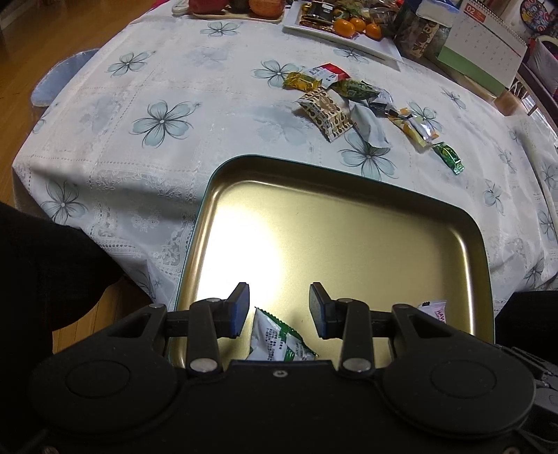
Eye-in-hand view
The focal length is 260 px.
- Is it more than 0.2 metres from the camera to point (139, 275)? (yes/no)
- Yes.
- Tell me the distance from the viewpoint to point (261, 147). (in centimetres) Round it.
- It's about 28 centimetres away.
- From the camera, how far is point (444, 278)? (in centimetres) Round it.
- Depth: 25 centimetres.
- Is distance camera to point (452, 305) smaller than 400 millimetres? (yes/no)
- Yes.
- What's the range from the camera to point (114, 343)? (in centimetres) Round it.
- The camera is 6 centimetres from point (114, 343).
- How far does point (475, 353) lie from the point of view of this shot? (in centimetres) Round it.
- It's about 5 centimetres away.
